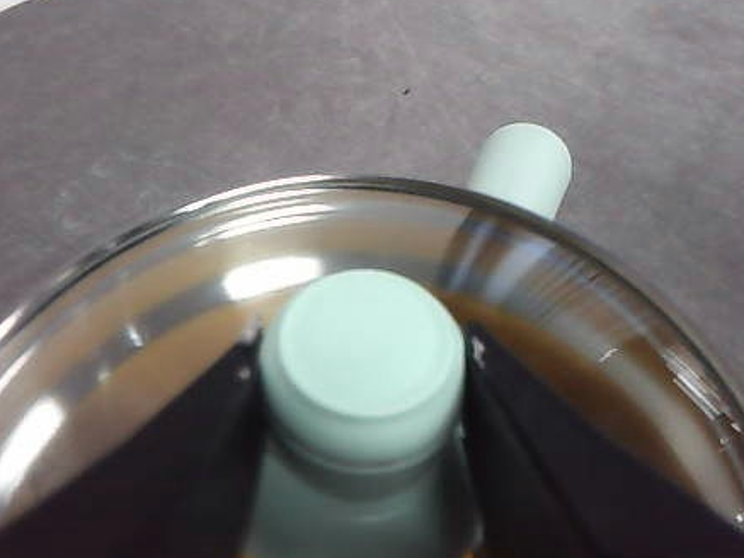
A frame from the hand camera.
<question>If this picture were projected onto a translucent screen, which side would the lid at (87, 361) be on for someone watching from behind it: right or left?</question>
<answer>Right</answer>
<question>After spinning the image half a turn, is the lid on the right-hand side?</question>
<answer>Yes</answer>
